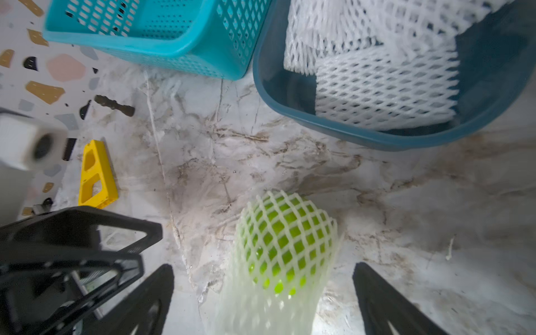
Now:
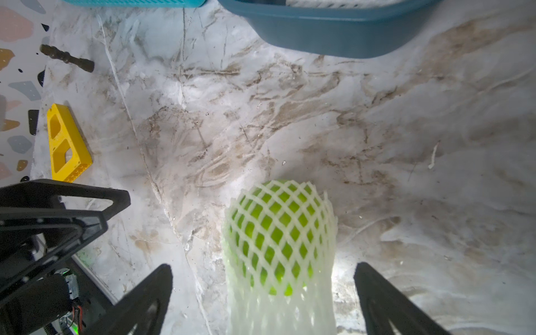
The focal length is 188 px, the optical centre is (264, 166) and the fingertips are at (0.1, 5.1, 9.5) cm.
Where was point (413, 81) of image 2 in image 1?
[429, 175]
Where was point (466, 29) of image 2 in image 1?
[475, 139]
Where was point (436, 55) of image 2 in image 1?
[449, 156]
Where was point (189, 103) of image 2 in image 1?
[218, 159]
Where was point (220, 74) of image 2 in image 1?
[250, 138]
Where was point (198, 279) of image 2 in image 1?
[208, 333]
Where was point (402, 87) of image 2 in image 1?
[418, 179]
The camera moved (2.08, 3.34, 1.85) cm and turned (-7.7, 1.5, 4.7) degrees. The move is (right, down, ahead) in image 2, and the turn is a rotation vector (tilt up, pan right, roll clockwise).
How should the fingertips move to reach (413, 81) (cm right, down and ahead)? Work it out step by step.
In image 1: (429, 175)
Lens distortion: small, but non-square pixels can throw off triangulation
Depth ≈ 13.7 cm
Right of the camera ≈ 10.9 cm
Down from the camera ≈ -5.7 cm
Offset = (right, down, depth) - fingertips = (10.9, -5.7, 13.7) - (0.1, 5.1, 9.5) = (10.8, -10.8, 4.2) cm
Between the fingers? no
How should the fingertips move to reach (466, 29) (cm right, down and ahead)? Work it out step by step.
In image 1: (475, 139)
Lens distortion: small, but non-square pixels can throw off triangulation
Depth ≈ 12.6 cm
Right of the camera ≈ 13.6 cm
Down from the camera ≈ -8.6 cm
Offset = (right, down, depth) - fingertips = (13.6, -8.6, 12.6) - (0.1, 5.1, 9.5) = (13.5, -13.7, 3.1) cm
Between the fingers? no
